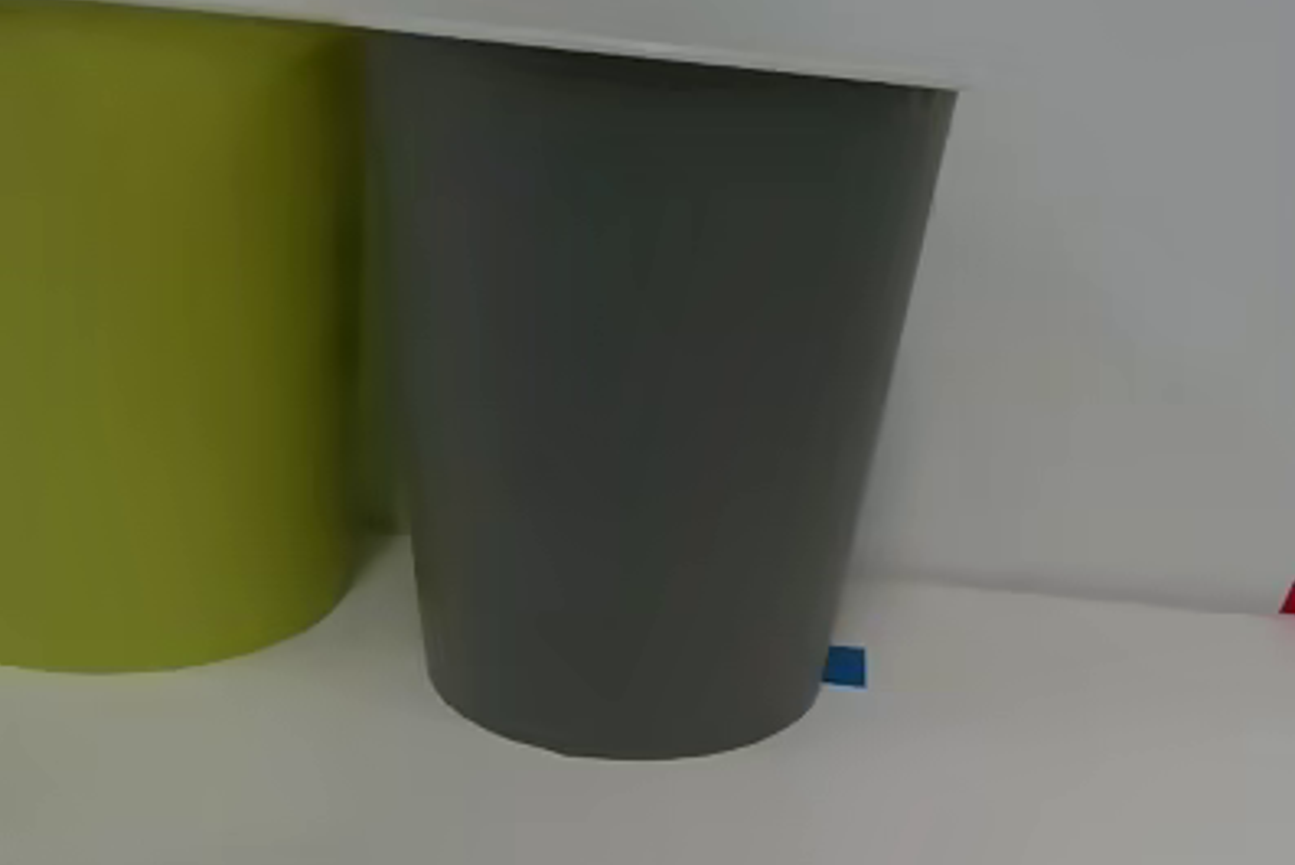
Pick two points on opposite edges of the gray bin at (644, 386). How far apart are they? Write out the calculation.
Physical size ≈ 16.2 cm
Edges: (403, 385), (877, 434)
Size in pixels = √((877 − 403)² + (434 − 385)²) = 477 px
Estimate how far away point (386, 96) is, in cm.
37.7
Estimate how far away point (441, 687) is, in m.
0.481
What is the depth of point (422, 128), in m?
0.367
